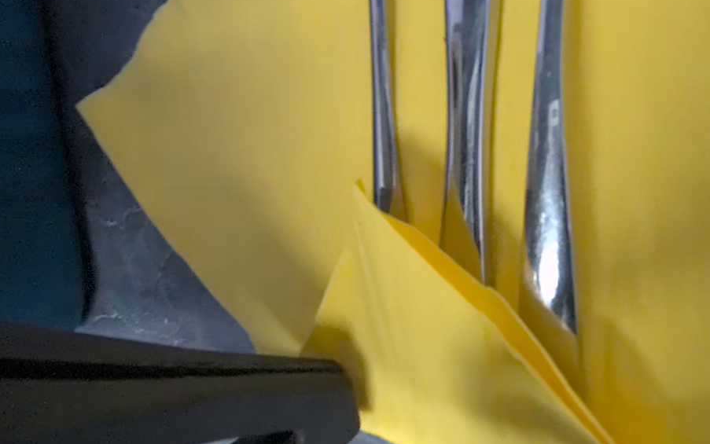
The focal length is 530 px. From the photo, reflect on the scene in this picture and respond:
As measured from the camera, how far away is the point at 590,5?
0.282ft

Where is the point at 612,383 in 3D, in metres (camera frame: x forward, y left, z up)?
(0.096, -0.050, -0.030)

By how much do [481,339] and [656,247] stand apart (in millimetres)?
39

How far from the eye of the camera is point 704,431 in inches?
3.33

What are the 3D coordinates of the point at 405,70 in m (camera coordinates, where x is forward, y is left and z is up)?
(0.119, -0.012, 0.032)

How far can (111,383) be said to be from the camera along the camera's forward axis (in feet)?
0.42

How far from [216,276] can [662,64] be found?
146 mm

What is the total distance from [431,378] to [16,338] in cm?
8.9

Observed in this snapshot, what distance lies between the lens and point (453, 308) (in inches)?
4.26

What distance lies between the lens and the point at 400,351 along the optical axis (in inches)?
4.97

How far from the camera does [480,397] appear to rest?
0.364 ft

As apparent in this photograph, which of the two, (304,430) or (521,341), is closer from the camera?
(521,341)

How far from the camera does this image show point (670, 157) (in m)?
0.08

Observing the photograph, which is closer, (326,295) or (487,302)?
(487,302)

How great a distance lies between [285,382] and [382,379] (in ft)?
0.07

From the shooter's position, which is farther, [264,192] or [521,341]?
[264,192]

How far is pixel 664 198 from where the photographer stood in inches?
3.27

